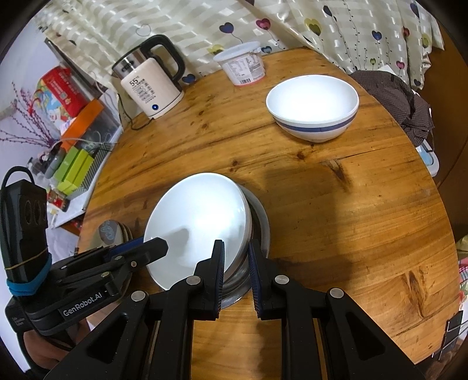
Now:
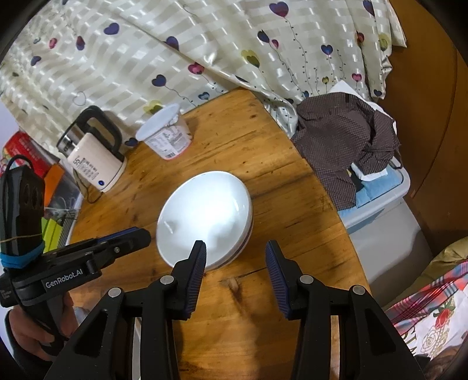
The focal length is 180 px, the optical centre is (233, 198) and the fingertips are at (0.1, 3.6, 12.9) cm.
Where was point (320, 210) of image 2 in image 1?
[391, 124]
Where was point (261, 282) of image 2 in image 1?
[359, 164]
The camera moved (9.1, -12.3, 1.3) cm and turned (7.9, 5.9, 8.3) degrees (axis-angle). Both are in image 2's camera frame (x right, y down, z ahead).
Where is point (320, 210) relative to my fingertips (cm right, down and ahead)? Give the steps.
Match in image 1: (391, 124)
Lens distortion: too large to triangulate
Depth ≈ 18.9 cm
Right of the camera ≈ 9.9 cm
Down from the camera ≈ 1.3 cm
From the fingertips = (right, down, depth) - fingertips = (9.9, 1.3, 18.9) - (0.1, 3.6, 12.9) = (9.8, -2.3, 6.0) cm
Between the fingers? no
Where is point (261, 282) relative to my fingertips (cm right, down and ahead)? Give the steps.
Match in image 1: (359, 164)
Lens distortion: too large to triangulate
Depth ≈ 17.3 cm
Right of the camera ≈ 3.0 cm
Down from the camera ≈ 8.8 cm
From the fingertips = (right, down, depth) - fingertips = (3.0, 8.8, 17.3) - (0.1, 3.6, 12.9) = (2.9, 5.2, 4.4) cm
Between the fingers? no
